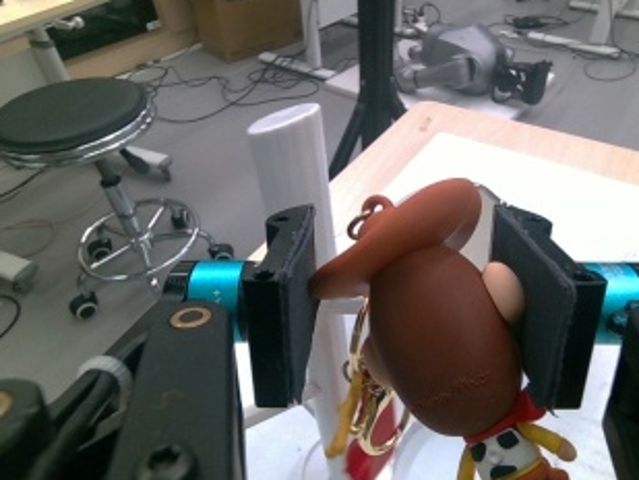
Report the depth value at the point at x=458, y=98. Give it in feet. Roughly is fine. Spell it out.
Six feet.
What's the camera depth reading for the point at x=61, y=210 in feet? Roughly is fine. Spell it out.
Five feet.
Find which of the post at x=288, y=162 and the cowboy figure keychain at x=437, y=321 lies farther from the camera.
The post.
